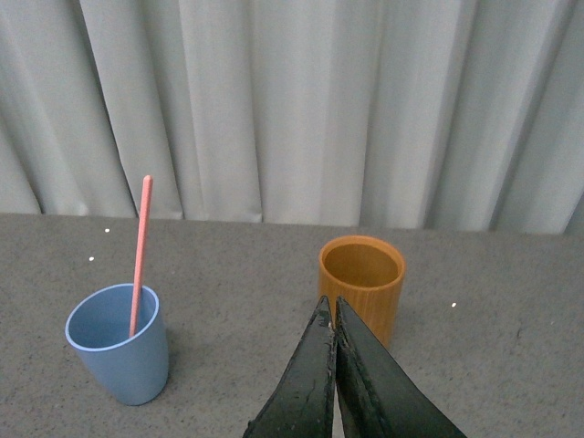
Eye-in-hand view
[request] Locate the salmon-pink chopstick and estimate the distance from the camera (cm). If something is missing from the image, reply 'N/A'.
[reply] (140,256), 29.3 centimeters
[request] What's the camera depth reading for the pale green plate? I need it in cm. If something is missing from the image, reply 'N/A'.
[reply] N/A
